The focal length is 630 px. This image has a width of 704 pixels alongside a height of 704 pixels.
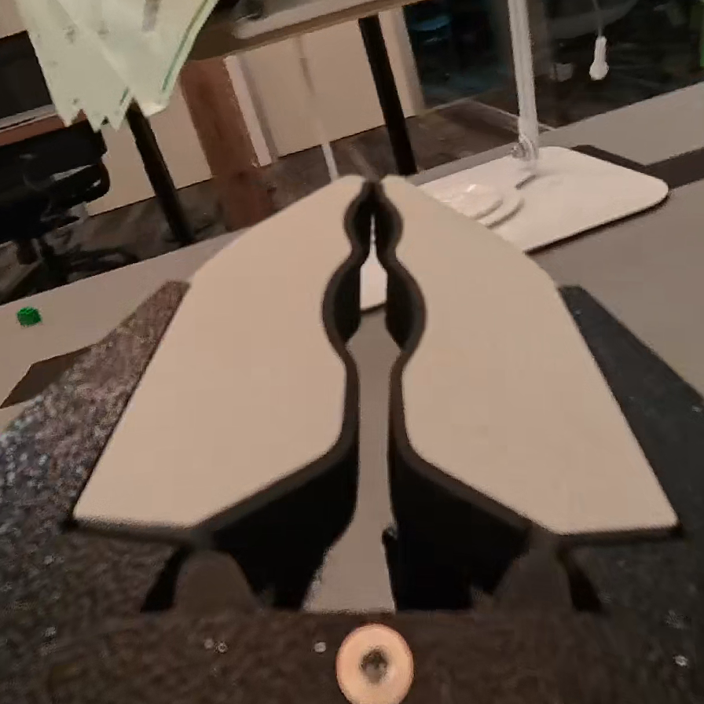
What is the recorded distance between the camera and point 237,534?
0.070m

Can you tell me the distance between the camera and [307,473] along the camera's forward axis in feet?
0.239

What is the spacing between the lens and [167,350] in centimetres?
8.6

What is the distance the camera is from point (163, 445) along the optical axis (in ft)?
0.248

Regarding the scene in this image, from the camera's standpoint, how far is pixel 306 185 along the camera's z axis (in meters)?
3.050

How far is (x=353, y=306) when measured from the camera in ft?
0.342

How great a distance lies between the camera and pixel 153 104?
11.34 inches

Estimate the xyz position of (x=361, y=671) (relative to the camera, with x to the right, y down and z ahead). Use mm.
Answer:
(1, 25, 58)

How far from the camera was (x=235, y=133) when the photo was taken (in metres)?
2.335

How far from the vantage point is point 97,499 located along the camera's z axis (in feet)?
0.232
